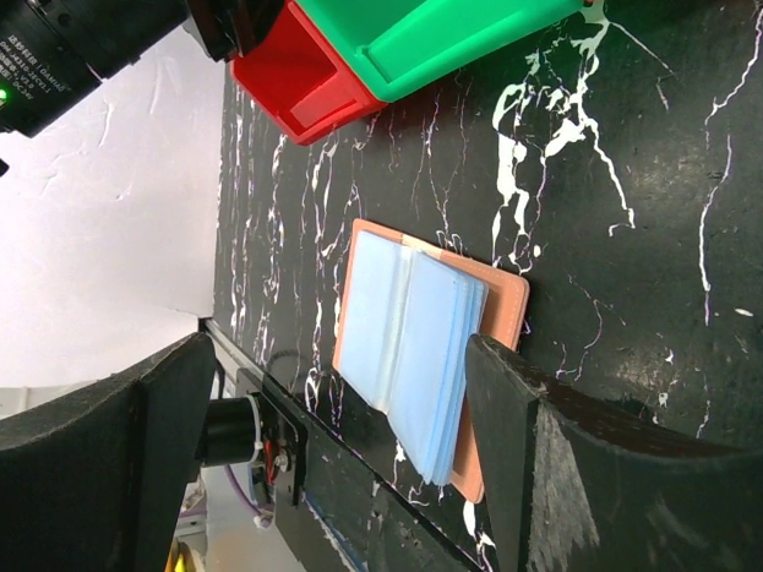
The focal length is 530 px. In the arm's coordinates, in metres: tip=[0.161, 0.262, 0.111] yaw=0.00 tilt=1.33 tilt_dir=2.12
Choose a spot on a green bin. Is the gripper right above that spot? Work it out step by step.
Green bin: at (407, 30)
Going straight down, the gripper lands at: (582, 342)
Gap right in the picture ~ -0.040 m
Gap up in the picture ~ 0.129 m
Picture right, in the arm's axes = (cos(yaw), sin(yaw)) = (cos(0.00), sin(0.00)) = (1.000, 0.000)
Picture up, in the arm's axes = (-sin(yaw), cos(yaw)) = (0.000, 1.000)
Move = gap right * picture right + gap up * picture up = -0.040 * (1.000, 0.000) + 0.129 * (0.000, 1.000) = (-0.040, 0.129) m
Target = tip + move = (0.161, 0.262) + (-0.040, 0.129) = (0.121, 0.391) m
Distance to move = sqrt((-0.040)**2 + 0.129**2) = 0.135 m
Lined up (within 0.02 m)? 0.135 >= 0.02, so no
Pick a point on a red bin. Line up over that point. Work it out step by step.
Red bin: at (295, 76)
Going straight down, the gripper lands at: (582, 342)
Gap right in the picture ~ -0.181 m
Gap up in the picture ~ 0.173 m
Picture right, in the arm's axes = (cos(yaw), sin(yaw)) = (cos(0.00), sin(0.00)) = (1.000, 0.000)
Picture up, in the arm's axes = (-sin(yaw), cos(yaw)) = (0.000, 1.000)
Move = gap right * picture right + gap up * picture up = -0.181 * (1.000, 0.000) + 0.173 * (0.000, 1.000) = (-0.181, 0.173) m
Target = tip + move = (0.161, 0.262) + (-0.181, 0.173) = (-0.020, 0.435) m
Distance to move = sqrt((-0.181)**2 + 0.173**2) = 0.250 m
Lined up already (within 0.02 m)? 0.250 >= 0.02, so no
